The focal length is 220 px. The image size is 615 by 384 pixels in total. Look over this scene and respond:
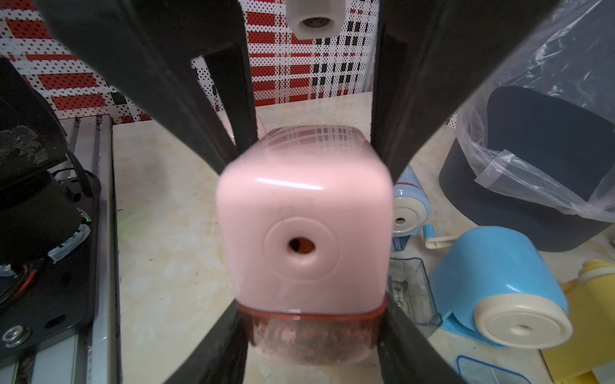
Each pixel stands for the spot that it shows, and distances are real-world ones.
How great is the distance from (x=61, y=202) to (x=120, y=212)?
0.067m

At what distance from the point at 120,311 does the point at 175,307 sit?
0.043 meters

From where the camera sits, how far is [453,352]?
181 millimetres

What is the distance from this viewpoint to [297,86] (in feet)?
2.090

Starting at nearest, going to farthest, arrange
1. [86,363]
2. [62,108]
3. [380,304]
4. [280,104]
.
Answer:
[380,304], [86,363], [62,108], [280,104]

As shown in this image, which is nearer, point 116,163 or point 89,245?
point 89,245

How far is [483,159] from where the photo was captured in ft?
0.821

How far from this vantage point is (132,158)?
33.5 cm

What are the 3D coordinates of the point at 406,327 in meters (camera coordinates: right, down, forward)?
(0.033, 0.044, 0.073)

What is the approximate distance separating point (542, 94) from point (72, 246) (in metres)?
0.435

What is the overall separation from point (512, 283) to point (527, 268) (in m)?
0.017

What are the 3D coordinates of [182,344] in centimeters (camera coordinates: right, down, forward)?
(-9.9, 11.3, 16.7)

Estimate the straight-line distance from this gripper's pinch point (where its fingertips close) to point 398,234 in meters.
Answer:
0.149

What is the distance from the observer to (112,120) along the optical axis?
42.8 centimetres

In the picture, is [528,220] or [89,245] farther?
[528,220]

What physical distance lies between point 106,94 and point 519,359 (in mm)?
676

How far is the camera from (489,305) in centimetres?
14.8

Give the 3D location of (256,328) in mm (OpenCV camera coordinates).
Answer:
(-18, 44, 72)

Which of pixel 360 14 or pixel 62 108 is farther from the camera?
pixel 360 14

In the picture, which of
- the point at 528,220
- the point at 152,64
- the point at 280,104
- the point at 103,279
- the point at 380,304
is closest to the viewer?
the point at 152,64

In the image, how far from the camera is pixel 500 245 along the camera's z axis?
168mm

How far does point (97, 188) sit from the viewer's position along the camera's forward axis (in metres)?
0.267

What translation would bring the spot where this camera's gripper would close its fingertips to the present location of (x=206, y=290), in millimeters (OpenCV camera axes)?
(-96, 37, 104)

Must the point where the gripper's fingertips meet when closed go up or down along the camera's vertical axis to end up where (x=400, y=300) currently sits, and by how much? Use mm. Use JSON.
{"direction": "down", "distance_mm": 50}

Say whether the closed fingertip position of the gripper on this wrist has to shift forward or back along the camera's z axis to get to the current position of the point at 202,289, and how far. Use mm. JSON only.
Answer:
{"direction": "forward", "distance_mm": 104}

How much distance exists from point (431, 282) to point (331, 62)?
0.632 metres

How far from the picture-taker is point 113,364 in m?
0.156
